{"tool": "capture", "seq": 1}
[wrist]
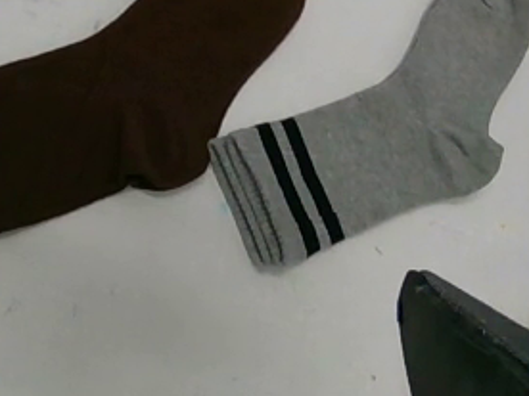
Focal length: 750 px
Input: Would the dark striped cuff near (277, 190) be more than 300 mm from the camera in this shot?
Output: Yes
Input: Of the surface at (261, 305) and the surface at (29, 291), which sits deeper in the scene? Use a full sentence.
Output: Ranking the surface at (261, 305) and the surface at (29, 291) by depth, the farther comes out as the surface at (261, 305).
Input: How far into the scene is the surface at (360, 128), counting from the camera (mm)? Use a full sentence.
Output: As far as I can tell, the surface at (360, 128) is 470 mm from the camera.
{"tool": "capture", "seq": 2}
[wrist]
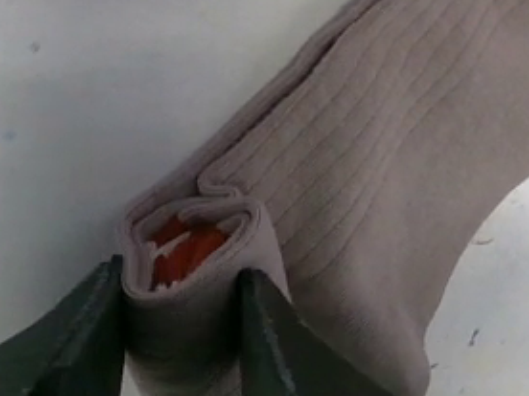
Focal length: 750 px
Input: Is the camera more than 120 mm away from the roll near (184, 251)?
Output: Yes
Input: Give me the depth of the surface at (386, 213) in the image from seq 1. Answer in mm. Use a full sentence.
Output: The surface at (386, 213) in the image from seq 1 is at a depth of 462 mm.
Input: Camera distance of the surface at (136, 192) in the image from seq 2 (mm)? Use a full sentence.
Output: The range from the camera to the surface at (136, 192) in the image from seq 2 is 154 mm.
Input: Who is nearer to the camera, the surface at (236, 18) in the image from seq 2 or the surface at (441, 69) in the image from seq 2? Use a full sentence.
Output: Comparing how far the surface at (236, 18) in the image from seq 2 and the surface at (441, 69) in the image from seq 2 are from the camera, the nearer is the surface at (236, 18) in the image from seq 2.
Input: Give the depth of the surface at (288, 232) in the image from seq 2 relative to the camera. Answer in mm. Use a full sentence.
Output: Seen from the camera, the surface at (288, 232) in the image from seq 2 lies at a depth of 172 mm.
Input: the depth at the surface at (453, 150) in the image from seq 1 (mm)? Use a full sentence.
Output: The depth of the surface at (453, 150) in the image from seq 1 is 493 mm.
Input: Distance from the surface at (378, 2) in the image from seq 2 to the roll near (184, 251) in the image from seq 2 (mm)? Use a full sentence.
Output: The surface at (378, 2) in the image from seq 2 lies at a distance from the roll near (184, 251) in the image from seq 2 of about 66 mm.
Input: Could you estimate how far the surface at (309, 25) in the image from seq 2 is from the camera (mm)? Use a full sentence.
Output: From where the picture was taken, the surface at (309, 25) in the image from seq 2 is about 156 mm away.
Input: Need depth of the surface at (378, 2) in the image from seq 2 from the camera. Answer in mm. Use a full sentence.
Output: The surface at (378, 2) in the image from seq 2 lies at roughly 160 mm from the camera.
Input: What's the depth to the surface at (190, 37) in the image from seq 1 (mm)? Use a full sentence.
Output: The surface at (190, 37) in the image from seq 1 sits 426 mm from the camera.
